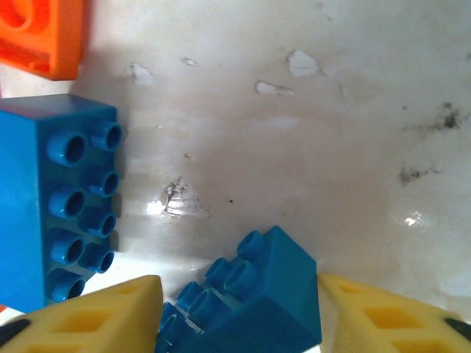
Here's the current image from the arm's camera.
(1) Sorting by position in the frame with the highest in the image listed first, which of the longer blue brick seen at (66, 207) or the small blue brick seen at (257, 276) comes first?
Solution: the longer blue brick
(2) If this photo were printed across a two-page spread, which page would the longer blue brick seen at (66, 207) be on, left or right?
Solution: left
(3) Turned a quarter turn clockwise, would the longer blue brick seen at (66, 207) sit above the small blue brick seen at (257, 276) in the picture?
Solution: yes
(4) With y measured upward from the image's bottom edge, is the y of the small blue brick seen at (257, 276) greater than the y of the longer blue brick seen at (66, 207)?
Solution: no
